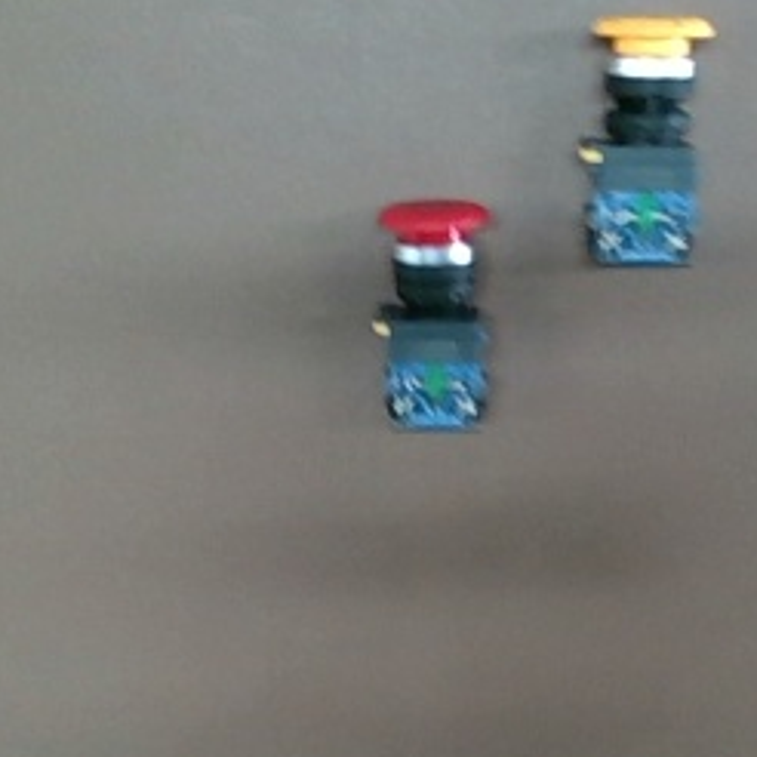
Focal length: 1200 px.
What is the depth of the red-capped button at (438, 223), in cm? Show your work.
True span ≈ 3.8 cm
Endpoints: (380, 223), (490, 223)
Span in pixels = 490 − 380 = 110 px
Depth = focal length × true span / span in pixels = 1200 × 3.8 / 110 = 41.5 cm
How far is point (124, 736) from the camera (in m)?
0.508
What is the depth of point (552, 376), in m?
0.449
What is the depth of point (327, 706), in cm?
50.0
